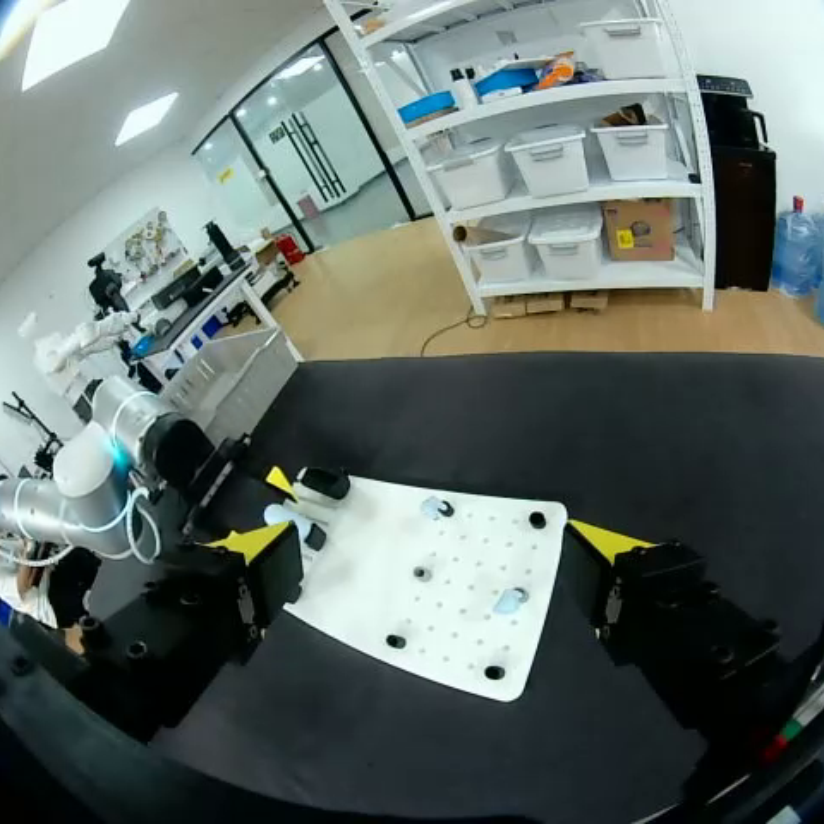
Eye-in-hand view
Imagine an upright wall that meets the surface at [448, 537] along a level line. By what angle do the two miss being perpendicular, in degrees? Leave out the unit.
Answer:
1
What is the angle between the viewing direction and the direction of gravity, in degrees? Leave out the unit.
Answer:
48
